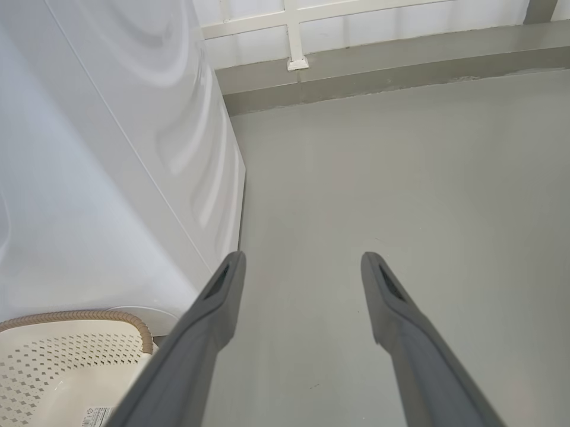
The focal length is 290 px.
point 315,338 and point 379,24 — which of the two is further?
point 379,24

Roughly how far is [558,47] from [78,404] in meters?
1.583

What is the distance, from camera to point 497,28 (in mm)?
1132

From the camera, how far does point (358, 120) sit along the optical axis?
0.940 m

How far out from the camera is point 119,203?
269 mm

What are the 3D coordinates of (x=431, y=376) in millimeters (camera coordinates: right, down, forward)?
(32, 36, 60)

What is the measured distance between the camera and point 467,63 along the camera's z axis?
976mm

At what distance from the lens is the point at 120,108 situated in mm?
280

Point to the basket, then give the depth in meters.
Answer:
(51, 368), 0.469 meters

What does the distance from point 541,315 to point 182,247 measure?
1.812 feet

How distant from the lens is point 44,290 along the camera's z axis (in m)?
0.367

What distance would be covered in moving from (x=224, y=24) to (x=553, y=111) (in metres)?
1.088

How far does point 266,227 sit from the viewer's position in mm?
667

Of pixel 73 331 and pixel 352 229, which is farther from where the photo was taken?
pixel 352 229

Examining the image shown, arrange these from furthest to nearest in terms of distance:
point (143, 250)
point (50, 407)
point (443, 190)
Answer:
point (443, 190), point (50, 407), point (143, 250)

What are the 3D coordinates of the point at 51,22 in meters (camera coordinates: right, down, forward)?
(-0.163, -0.134, 0.211)

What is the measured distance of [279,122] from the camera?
101.1 centimetres

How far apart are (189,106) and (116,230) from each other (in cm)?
24.5
